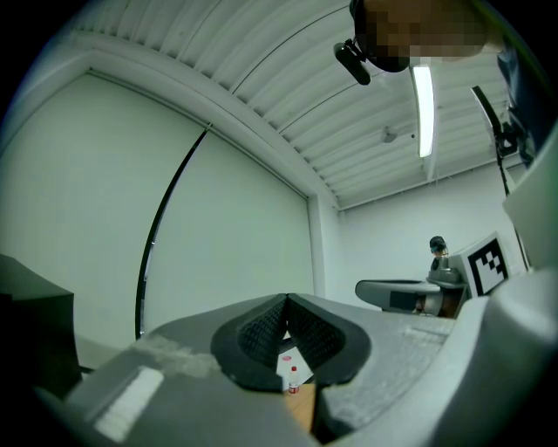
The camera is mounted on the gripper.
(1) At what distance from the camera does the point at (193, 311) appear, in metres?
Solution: 0.72
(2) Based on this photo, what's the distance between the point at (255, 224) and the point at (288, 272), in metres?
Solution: 0.70
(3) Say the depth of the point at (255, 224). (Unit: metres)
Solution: 1.37
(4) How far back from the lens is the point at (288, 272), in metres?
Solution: 1.51
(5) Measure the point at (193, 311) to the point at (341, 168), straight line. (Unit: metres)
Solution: 2.57
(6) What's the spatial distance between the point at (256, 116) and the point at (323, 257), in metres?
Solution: 2.02
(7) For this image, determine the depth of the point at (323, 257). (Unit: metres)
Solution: 1.84
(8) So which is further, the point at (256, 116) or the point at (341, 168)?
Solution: point at (341, 168)
